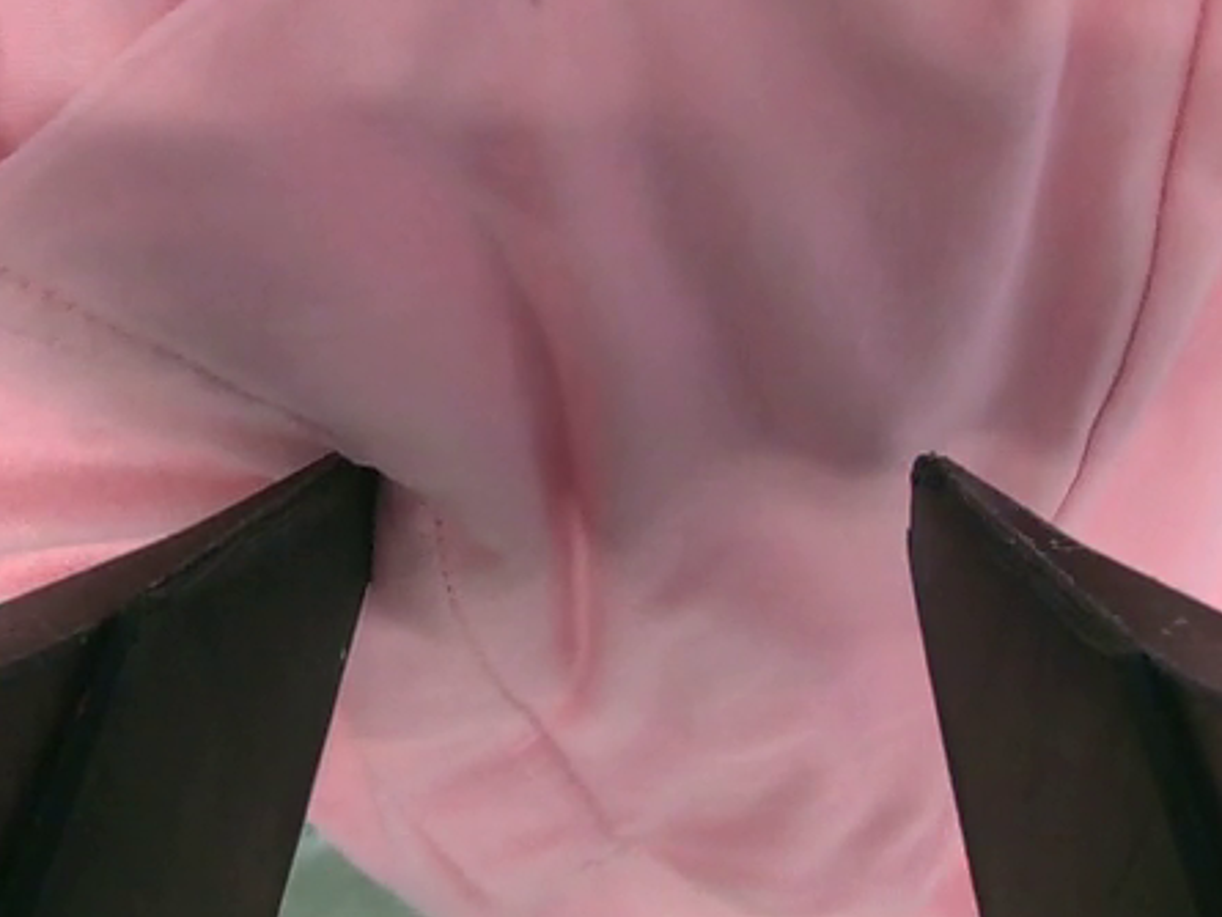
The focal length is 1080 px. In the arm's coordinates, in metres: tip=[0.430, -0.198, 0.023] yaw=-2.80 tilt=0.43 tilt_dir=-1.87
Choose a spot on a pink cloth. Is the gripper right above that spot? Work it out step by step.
Pink cloth: pixel (718, 100)
Where the gripper would land: (619, 426)
Gap right in the picture ≈ 0.014 m
Gap up in the picture ≈ 0.048 m
Picture right, in the arm's axes = (cos(yaw), sin(yaw)) = (cos(-2.80), sin(-2.80)) = (-0.942, -0.335)
Picture up, in the arm's axes = (-sin(yaw), cos(yaw)) = (0.335, -0.942)
Move = gap right × picture right + gap up × picture up = 0.014 × (-0.942, -0.335) + 0.048 × (0.335, -0.942) = (0.003, -0.050) m
New position = tip + move = (0.430, -0.198) + (0.003, -0.050) = (0.433, -0.248) m
Distance to move = √(0.003² + (-0.050)²) = 0.050 m
Lined up (within 0.02 m)? 0.050 ≥ 0.02, so no
